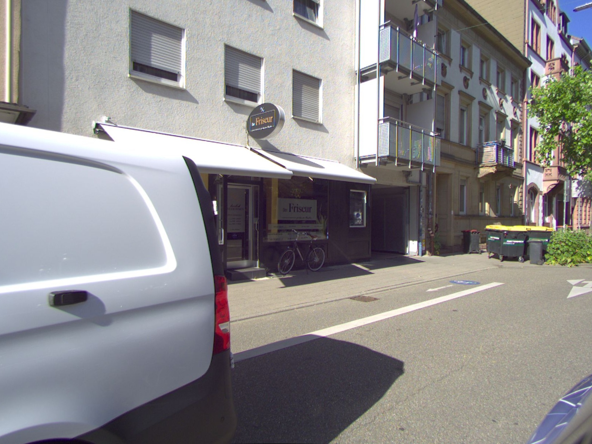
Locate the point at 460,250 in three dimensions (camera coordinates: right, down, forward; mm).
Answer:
(7531, 1242, 17237)

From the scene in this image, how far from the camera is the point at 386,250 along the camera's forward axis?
16358 mm

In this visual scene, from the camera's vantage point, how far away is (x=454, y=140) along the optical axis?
16894 millimetres

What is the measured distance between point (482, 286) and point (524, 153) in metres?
18.5

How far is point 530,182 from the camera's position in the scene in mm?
24359

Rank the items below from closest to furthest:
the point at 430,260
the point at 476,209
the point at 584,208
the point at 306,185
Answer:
1. the point at 306,185
2. the point at 430,260
3. the point at 476,209
4. the point at 584,208

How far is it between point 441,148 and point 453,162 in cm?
386

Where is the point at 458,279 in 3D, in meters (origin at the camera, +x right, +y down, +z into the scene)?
(4.39, 1.48, 10.17)

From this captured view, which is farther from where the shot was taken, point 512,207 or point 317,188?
point 512,207

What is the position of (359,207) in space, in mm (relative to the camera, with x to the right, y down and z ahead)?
(2156, -493, 12632)

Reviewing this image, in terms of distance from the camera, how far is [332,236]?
37.6 feet

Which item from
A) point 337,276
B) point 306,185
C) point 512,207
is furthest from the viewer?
point 512,207

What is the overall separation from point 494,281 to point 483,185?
452 inches

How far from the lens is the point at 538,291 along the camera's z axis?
833 cm

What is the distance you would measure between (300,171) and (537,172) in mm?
23239

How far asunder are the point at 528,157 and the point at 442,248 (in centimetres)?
1196

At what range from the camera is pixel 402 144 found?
38.3 feet

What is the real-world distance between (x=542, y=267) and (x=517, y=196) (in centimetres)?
1180

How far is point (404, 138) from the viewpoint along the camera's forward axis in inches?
463

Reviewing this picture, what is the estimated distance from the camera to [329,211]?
1144 cm

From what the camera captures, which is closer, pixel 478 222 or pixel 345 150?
pixel 345 150

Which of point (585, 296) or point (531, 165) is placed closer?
point (585, 296)

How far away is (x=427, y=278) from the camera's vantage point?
10.2 meters
